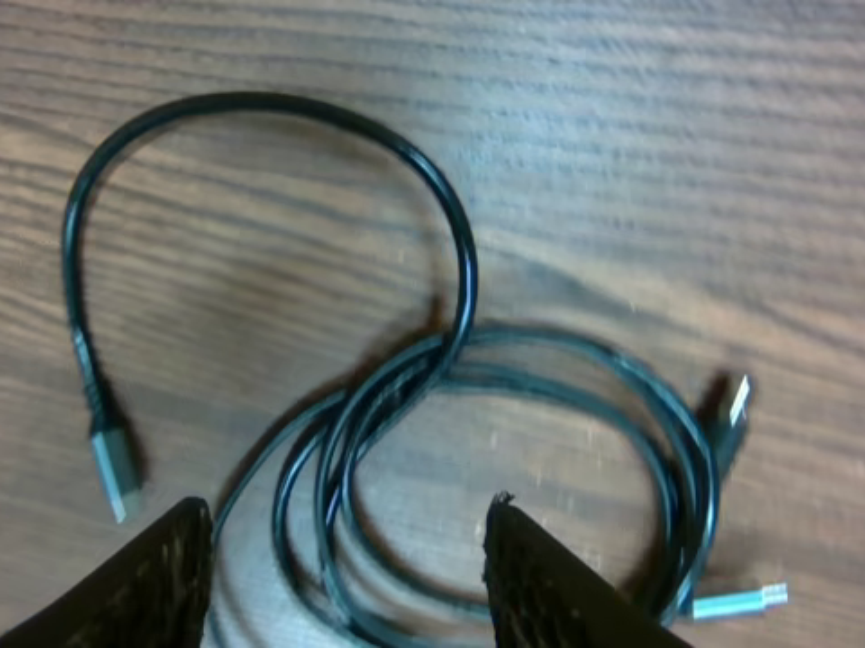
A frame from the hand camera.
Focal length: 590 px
**State whether the small plug @ column 109, row 438 appears left or right of the gripper.**
left

**How far must I push the gripper forward so the fingertips line up with the small plug @ column 109, row 438? In inches, please.**
3.0

